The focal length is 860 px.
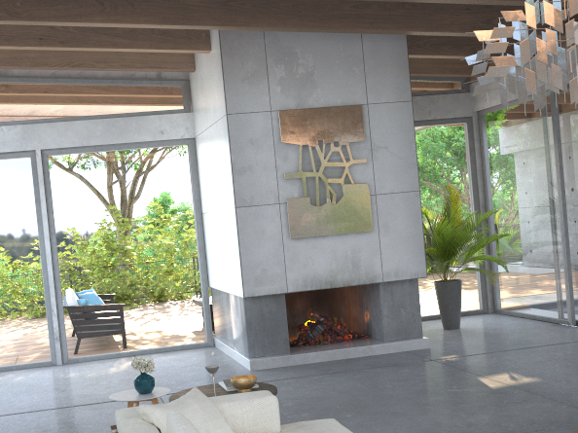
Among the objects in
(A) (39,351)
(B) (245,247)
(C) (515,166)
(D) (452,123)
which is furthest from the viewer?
(D) (452,123)

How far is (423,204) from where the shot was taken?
11.8 metres

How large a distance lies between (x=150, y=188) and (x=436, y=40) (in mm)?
3872

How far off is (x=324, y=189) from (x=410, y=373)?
85.4 inches

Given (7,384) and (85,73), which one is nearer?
(7,384)

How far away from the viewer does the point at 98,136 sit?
10655mm

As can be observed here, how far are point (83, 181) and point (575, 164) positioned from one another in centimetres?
582

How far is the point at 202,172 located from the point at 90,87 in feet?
5.83

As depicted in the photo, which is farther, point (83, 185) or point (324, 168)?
point (83, 185)

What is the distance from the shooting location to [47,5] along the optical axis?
792cm

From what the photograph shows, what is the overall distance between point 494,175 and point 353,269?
10.9 ft

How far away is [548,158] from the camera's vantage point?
10.4m

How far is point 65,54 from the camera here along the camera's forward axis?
1008 cm

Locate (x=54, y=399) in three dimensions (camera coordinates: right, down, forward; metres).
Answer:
(-2.30, 1.79, 8.23)

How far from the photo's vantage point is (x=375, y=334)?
9.75 metres

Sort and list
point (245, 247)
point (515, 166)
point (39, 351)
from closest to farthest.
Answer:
point (245, 247) → point (39, 351) → point (515, 166)

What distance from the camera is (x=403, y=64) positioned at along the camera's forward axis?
9.48 meters

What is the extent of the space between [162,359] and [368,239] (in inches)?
115

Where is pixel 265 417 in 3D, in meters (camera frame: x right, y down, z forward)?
(-0.14, 1.20, 5.11)

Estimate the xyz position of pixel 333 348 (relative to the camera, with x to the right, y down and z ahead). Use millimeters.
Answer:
(472, 1421, 9286)

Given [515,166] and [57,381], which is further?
[515,166]

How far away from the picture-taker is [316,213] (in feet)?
30.0

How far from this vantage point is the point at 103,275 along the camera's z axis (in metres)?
10.7
